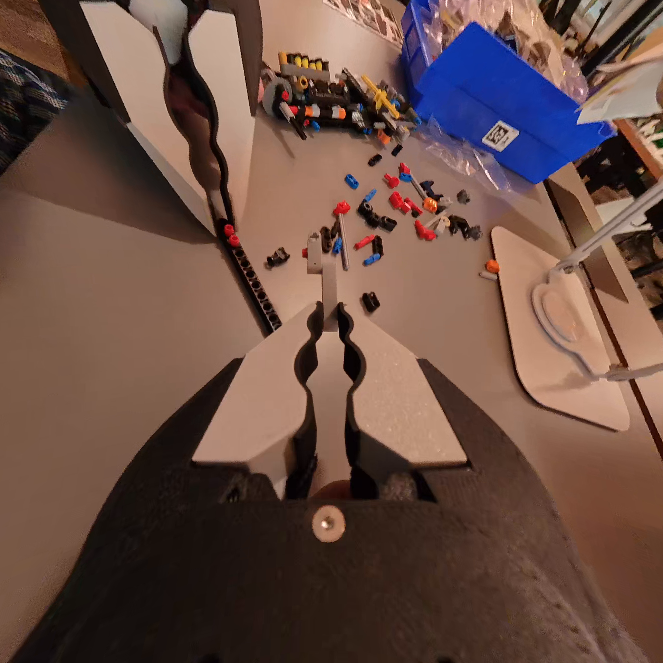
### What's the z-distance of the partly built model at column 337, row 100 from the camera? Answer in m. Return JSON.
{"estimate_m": 0.263}

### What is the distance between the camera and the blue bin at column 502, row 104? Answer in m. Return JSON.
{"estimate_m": 0.363}

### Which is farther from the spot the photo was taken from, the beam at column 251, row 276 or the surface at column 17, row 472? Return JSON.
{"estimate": "beam at column 251, row 276"}

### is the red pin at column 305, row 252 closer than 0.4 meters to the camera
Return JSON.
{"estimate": true}

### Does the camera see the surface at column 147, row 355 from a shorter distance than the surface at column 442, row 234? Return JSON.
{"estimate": true}

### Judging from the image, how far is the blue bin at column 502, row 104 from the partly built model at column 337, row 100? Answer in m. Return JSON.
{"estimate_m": 0.252}

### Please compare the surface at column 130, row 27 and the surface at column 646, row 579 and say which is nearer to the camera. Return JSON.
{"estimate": "surface at column 130, row 27"}

